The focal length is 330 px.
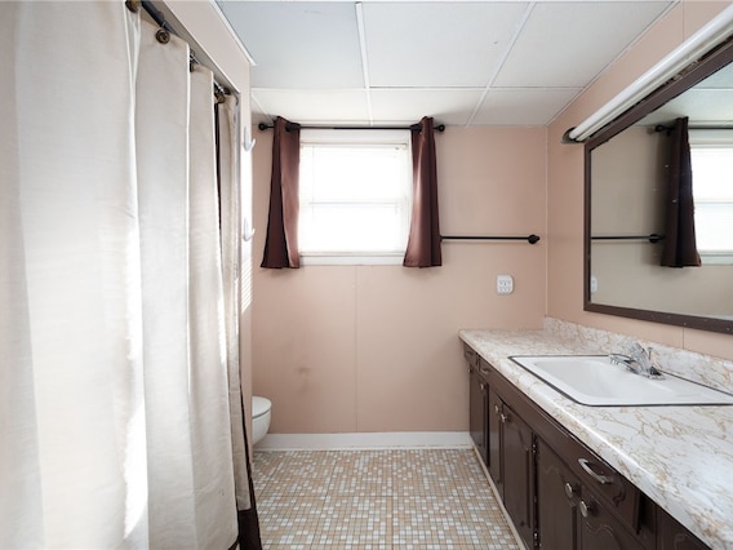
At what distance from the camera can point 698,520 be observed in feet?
1.66

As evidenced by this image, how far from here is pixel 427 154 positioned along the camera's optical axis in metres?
2.26

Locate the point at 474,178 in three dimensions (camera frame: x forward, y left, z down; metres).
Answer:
(2.36, -0.79, -0.69)

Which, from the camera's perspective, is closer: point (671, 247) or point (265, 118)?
point (671, 247)

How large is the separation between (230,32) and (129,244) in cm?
119

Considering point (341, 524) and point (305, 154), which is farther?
point (305, 154)

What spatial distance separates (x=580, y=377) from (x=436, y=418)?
1.14 m

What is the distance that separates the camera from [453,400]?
2.34 meters

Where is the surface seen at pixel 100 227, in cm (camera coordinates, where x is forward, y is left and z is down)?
(80, 61, -11)

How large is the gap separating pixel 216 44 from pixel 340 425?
89.7 inches

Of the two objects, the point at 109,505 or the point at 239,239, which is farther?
the point at 239,239

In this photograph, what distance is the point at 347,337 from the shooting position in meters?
2.39

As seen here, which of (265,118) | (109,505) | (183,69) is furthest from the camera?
(265,118)

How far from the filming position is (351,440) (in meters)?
2.36

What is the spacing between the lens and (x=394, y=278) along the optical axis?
7.81 ft

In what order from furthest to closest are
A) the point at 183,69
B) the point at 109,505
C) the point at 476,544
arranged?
the point at 476,544, the point at 183,69, the point at 109,505

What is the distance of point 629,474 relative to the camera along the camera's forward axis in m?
0.66

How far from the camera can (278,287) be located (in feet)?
7.91

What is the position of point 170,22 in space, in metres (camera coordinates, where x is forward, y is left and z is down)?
(1.12, 0.63, -0.82)

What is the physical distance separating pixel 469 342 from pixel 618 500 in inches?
51.2

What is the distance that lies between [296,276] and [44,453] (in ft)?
5.72

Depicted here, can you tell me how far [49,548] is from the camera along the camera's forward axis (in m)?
0.72

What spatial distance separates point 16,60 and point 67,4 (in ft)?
0.58
